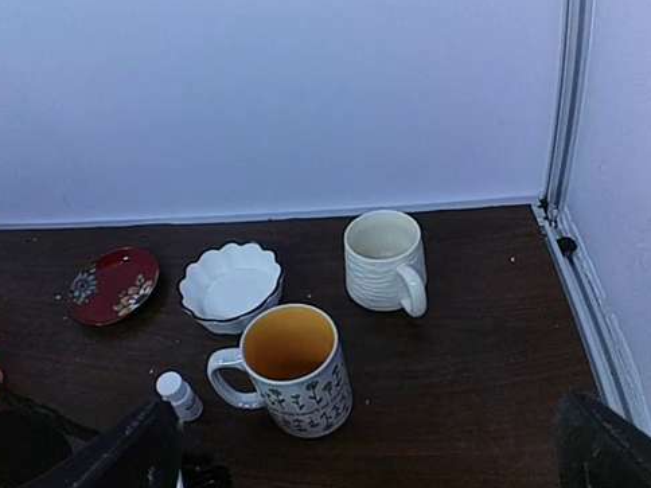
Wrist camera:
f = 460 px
If someone behind the camera can't find the small white bottle at (172,387), should I say check to the right or left of the flowered mug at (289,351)? left
If the small white bottle at (172,387) were pushed sideways until it fit snugly against the flowered mug, which way would it travel in the photo, right or left? right
